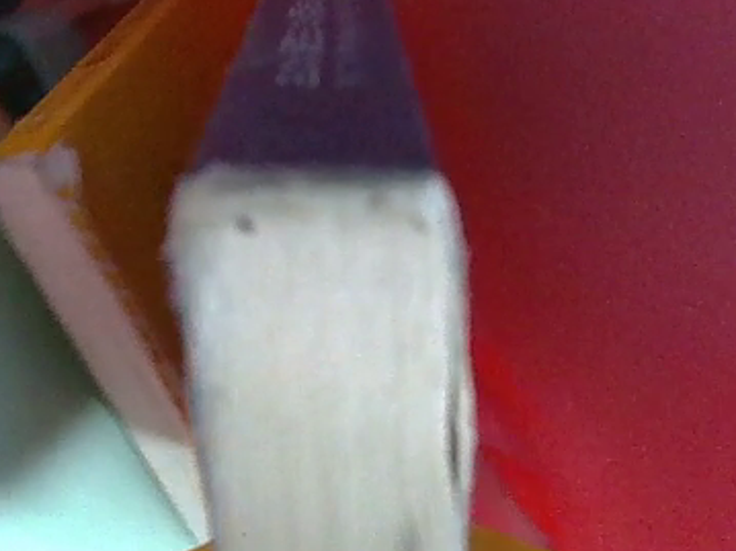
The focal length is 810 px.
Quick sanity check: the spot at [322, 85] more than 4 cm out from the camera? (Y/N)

Y

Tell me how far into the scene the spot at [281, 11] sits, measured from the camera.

7.1 cm

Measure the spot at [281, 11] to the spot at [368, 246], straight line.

3.7 cm

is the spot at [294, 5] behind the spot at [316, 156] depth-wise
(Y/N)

Y

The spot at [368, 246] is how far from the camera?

4.1 cm

